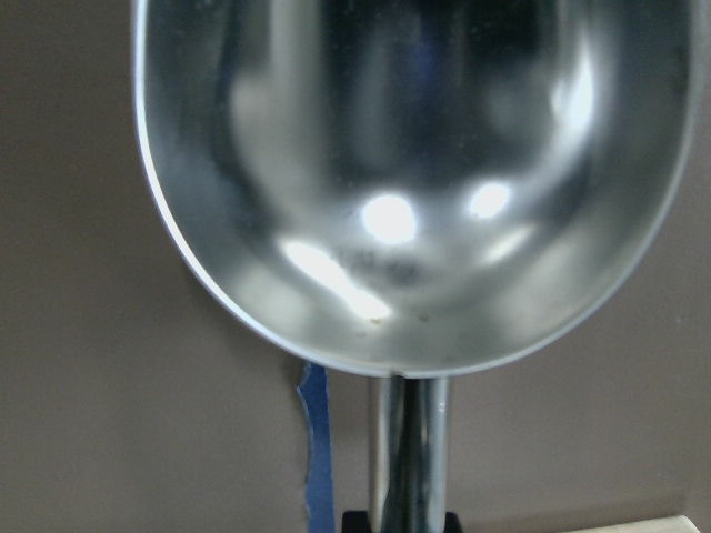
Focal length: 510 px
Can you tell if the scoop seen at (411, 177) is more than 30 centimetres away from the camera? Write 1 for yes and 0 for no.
0

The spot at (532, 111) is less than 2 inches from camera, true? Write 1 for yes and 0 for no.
0

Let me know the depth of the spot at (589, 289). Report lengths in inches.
I'd say 4.8 inches.

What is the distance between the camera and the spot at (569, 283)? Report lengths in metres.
About 0.122 metres.

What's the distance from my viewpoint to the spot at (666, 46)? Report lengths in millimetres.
Estimated at 120 millimetres.

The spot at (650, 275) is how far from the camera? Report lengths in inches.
Approximately 6.4 inches.

